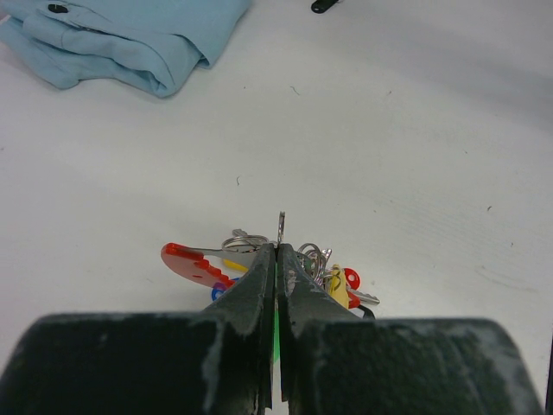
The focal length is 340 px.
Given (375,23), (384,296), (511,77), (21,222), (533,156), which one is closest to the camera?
(384,296)

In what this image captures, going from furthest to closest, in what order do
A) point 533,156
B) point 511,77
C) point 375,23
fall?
1. point 375,23
2. point 511,77
3. point 533,156

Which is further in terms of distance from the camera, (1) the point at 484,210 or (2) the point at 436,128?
(2) the point at 436,128

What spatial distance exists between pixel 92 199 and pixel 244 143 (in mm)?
156

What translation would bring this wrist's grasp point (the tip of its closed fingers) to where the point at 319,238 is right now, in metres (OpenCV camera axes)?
(0.036, 0.009, 0.159)

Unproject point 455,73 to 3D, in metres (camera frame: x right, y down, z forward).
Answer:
(0.213, -0.164, 0.409)

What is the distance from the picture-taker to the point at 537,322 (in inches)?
11.07

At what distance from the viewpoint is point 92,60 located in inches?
14.75

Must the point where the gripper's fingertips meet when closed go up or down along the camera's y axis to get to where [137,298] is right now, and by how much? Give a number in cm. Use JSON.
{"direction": "down", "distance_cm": 5.7}

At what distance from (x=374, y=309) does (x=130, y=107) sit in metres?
0.327

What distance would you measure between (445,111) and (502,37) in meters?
0.169

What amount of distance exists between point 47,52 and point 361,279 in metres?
0.414

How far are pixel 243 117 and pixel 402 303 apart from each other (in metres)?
0.245

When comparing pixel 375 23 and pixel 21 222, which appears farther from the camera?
pixel 375 23

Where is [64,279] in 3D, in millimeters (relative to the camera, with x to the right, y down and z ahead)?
(-185, 62, 284)

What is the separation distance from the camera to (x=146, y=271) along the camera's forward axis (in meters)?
0.289

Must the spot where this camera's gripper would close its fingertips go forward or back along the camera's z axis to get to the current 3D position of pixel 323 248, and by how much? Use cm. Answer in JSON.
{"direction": "forward", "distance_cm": 15.4}

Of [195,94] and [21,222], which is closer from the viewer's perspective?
[21,222]

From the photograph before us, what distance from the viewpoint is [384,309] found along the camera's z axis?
28.1 centimetres

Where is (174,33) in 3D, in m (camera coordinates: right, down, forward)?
(-0.119, -0.191, 0.368)

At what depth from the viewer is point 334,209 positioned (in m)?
0.321

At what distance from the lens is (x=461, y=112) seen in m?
0.381

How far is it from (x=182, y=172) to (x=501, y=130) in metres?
0.349

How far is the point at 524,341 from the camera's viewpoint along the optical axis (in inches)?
10.78

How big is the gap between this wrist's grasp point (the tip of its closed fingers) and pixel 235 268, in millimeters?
149

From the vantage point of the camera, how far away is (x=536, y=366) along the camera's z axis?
266 millimetres

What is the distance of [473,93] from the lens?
39.5 centimetres
